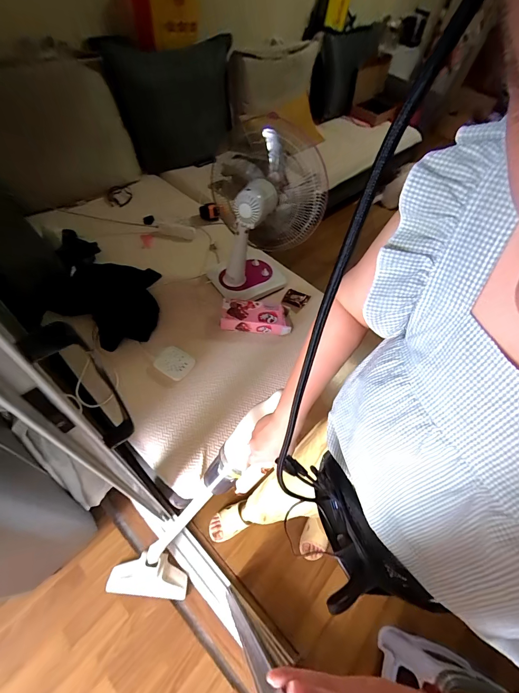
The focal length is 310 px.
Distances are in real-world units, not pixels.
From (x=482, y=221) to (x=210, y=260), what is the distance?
4.414 ft

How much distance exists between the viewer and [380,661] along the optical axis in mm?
1017

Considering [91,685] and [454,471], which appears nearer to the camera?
[454,471]

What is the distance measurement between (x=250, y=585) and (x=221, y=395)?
0.722 metres

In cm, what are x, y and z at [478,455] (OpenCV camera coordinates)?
(17.9, 8.8, 24.9)

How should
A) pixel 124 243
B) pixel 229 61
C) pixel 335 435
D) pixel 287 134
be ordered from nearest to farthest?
pixel 335 435, pixel 287 134, pixel 124 243, pixel 229 61

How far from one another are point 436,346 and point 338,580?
124.5 cm

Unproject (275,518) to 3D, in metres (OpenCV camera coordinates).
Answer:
(0.054, 0.596, 1.055)

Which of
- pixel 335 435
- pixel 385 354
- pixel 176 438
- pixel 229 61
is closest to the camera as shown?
pixel 385 354

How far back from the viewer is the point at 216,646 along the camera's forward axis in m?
1.017

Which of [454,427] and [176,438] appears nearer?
[454,427]

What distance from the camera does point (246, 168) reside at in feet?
3.642

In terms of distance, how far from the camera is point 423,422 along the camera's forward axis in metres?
0.281

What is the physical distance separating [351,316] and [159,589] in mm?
1168

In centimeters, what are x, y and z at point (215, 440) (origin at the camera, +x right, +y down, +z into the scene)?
(-13.3, 28.8, 93.2)

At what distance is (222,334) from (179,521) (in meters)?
0.626

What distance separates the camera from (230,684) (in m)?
0.975

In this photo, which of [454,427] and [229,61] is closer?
[454,427]

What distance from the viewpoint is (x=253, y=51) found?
2081 mm

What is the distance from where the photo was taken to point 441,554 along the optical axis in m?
0.301

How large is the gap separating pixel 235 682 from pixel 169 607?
303 mm

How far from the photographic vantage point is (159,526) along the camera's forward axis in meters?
1.047

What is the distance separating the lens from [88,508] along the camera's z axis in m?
1.038
